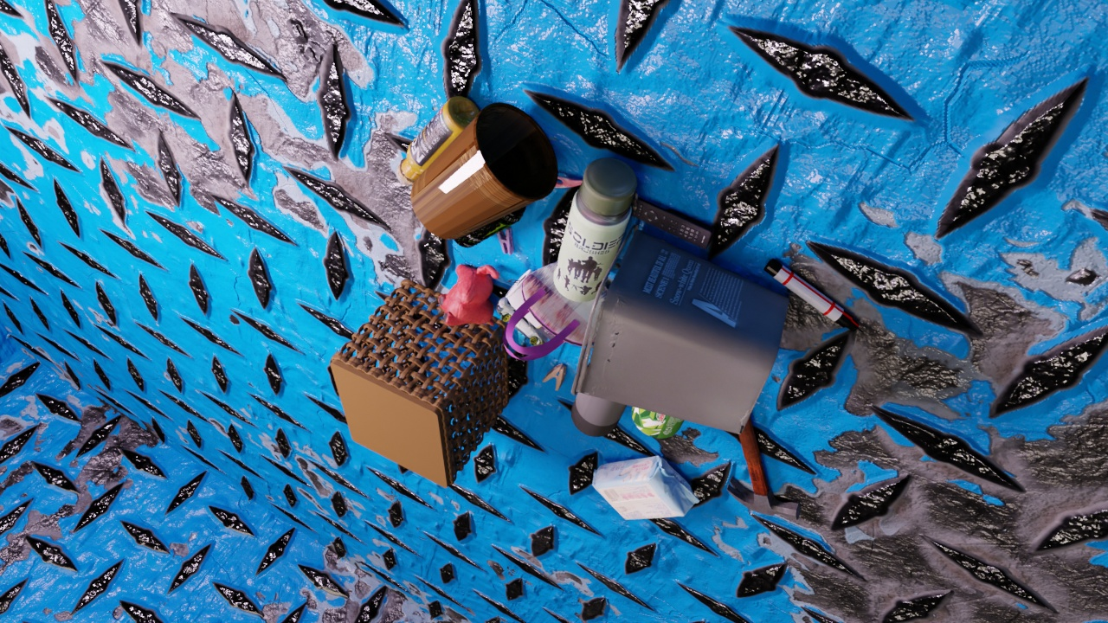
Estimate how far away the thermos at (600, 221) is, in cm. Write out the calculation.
Edge pixels: (614, 158), (575, 302)
Actual size across the view: about 19.6 cm
Apparent size = sqrt((614 - 575)^2 + (302 - 158)^2) = 149 px
Focal length: about 790 px
Depth = focal length * actual size / apparent size = 790 * 19.6 / 149 = 103.9 cm
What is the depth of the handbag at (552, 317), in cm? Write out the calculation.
Edge pixels: (543, 266), (543, 356)
Actual size across the view: about 13.0 cm
Apparent size = 356 - 266 = 90 px
Depth = focal length * actual size / apparent size = 790 * 13.0 / 90 = 114.1 cm
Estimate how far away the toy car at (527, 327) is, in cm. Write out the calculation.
Edge pixels: (497, 302), (543, 342)
Actual size across the view: about 9.9 cm
Apparent size = sqrt((543 - 497)^2 + (342 - 302)^2) = 61 px
Depth = focal length * actual size / apparent size = 790 * 9.9 / 61 = 128.2 cm
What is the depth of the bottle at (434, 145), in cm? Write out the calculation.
Edge pixels: (471, 99), (399, 176)
Actual size across the view: about 14.7 cm
Apparent size = sqrt((471 - 399)^2 + (176 - 99)^2) = 105 px
Depth = focal length * actual size / apparent size = 790 * 14.7 / 105 = 110.6 cm
